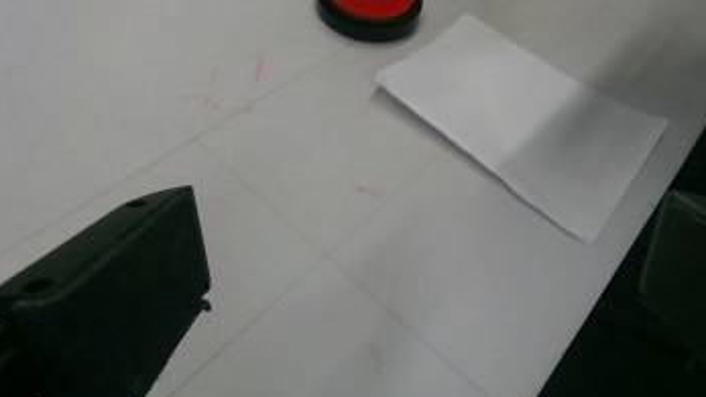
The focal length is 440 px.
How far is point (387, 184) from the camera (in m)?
0.224
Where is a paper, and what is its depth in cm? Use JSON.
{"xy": [560, 139], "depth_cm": 25.8}
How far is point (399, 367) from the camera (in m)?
0.181
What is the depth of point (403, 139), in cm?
24.0
